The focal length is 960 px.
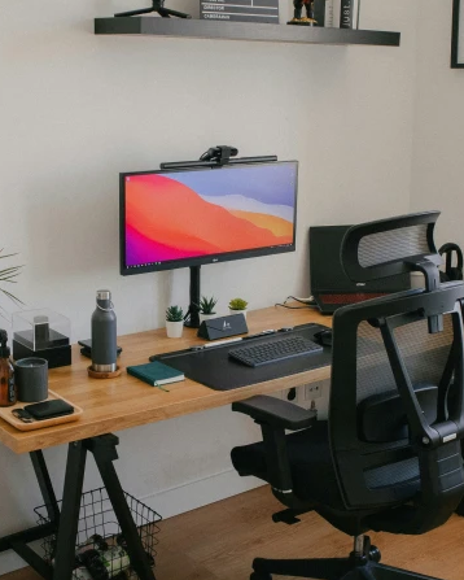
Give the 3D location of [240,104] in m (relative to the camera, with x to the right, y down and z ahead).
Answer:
(0.03, -0.65, 3.36)

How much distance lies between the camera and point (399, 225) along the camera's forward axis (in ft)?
7.95

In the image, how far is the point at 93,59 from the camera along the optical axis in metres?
2.95

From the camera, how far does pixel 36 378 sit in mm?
2449

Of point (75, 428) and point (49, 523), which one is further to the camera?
point (49, 523)

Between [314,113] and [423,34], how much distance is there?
651 mm

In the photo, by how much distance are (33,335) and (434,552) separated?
5.08 feet

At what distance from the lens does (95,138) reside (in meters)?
3.00

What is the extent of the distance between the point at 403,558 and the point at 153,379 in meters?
1.14

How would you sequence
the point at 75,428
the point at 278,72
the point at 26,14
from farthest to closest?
1. the point at 278,72
2. the point at 26,14
3. the point at 75,428

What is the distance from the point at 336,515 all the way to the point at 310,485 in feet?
0.37

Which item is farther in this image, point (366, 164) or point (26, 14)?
point (366, 164)

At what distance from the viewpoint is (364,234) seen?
2.34 metres

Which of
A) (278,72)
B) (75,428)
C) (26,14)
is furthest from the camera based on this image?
(278,72)

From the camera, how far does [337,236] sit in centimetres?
363

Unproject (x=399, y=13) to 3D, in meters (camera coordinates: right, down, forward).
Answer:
(0.66, -1.09, 3.81)

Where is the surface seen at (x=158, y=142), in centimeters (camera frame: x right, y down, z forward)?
(-24, -49, 316)

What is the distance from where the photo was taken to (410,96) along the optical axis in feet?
12.9

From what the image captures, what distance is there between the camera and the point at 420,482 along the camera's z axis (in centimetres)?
246

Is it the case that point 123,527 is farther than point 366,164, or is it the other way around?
point 366,164

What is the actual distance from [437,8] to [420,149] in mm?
551

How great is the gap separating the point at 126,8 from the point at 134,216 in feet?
2.15

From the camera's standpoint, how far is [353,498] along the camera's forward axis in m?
2.43
